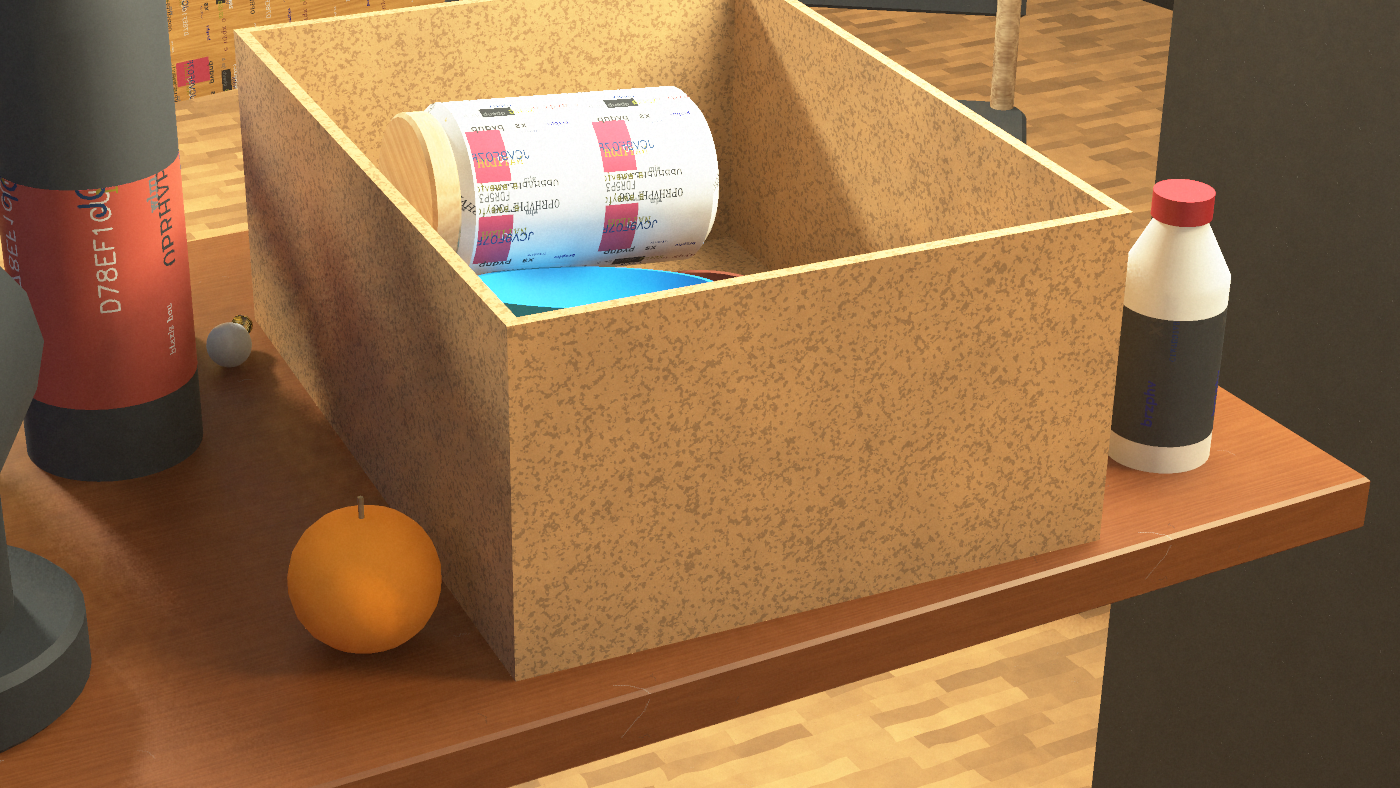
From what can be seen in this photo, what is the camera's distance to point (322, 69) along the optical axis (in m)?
1.342

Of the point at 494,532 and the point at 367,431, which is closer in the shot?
the point at 494,532

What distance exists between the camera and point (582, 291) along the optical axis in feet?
4.032

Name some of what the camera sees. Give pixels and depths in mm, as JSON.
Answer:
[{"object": "bulb", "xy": [230, 342], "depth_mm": 1326}, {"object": "bottle", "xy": [1171, 335], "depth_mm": 1214}]

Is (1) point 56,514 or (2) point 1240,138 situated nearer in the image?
(1) point 56,514

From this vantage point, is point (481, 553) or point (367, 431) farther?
point (367, 431)

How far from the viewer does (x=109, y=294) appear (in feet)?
3.879

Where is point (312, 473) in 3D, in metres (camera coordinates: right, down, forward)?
(-0.193, 0.040, 1.236)

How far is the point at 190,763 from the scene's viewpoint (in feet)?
3.335

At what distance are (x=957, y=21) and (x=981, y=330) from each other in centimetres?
366.0

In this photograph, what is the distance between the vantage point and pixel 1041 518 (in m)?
1.167

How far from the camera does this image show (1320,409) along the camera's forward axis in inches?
69.40

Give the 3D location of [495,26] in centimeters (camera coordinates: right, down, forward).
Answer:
(-11.3, -20.4, 137.5)

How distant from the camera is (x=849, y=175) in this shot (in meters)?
1.343

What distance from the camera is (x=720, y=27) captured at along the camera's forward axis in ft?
4.716

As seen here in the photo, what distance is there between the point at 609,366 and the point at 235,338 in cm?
36.8

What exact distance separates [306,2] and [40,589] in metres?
3.369

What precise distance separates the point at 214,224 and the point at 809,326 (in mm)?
2829
